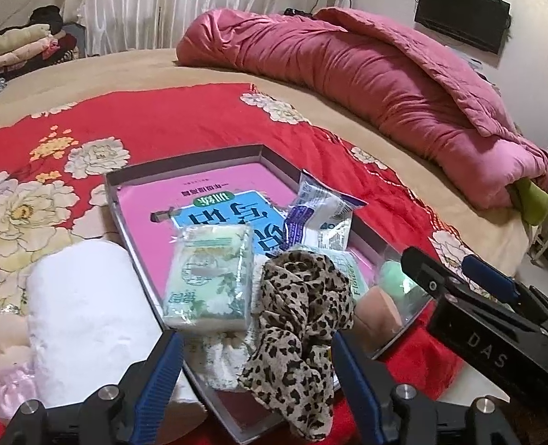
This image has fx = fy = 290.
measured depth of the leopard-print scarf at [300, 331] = 0.147 meters.
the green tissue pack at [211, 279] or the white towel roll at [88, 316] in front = The white towel roll.
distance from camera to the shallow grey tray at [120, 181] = 0.300 meters.
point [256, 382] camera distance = 0.136 meters.
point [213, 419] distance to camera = 0.151 meters.
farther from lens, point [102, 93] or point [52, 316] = Point [102, 93].
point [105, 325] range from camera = 0.122 meters.
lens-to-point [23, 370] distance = 0.119 meters.
